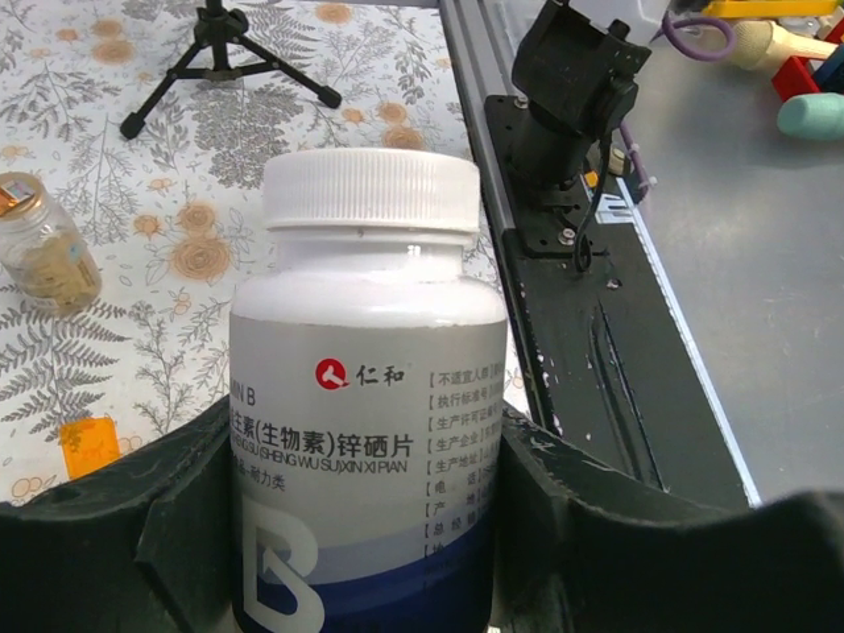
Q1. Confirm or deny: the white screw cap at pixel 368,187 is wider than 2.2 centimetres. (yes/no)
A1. no

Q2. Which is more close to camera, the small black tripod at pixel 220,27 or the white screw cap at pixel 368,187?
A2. the white screw cap

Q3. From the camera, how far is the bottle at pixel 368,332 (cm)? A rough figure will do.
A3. 8 centimetres

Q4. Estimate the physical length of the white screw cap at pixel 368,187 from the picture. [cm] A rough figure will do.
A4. 4 centimetres

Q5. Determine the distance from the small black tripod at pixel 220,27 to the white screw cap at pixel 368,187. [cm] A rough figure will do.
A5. 49 centimetres

